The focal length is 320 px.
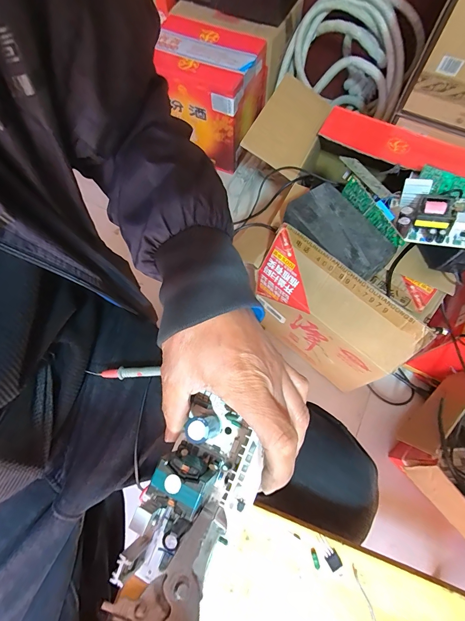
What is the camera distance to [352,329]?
565 millimetres

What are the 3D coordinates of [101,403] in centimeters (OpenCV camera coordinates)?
(-15.3, 10.9, 37.2)

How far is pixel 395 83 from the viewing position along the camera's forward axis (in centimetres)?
99.0

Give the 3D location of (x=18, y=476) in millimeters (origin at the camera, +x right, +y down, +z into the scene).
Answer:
(-212, 165, 314)

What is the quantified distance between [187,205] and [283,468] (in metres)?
0.191

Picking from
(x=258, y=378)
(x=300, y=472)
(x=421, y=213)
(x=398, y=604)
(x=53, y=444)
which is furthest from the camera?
(x=421, y=213)

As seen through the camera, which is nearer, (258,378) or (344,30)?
(258,378)

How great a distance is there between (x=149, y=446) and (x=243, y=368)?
197 mm

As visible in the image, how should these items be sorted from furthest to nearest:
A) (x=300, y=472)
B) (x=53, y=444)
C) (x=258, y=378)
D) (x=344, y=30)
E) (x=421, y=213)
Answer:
(x=344, y=30)
(x=421, y=213)
(x=53, y=444)
(x=300, y=472)
(x=258, y=378)

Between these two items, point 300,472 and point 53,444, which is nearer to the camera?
point 300,472

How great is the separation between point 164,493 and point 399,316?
1.442 ft

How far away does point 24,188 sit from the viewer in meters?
0.220

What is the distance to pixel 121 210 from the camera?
0.253m

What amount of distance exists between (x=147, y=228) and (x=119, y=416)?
0.755ft

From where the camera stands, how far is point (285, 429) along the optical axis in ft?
0.645

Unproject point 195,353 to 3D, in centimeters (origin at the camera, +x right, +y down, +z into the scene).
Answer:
(-2.5, 2.9, 21.7)

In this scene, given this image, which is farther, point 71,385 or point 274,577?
point 71,385

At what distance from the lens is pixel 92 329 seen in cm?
37.1

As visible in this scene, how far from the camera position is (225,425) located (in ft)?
0.816

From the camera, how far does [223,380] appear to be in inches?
8.13

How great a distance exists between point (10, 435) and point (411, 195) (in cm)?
69.5

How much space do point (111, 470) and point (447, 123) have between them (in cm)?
97.8

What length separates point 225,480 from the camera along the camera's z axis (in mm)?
238
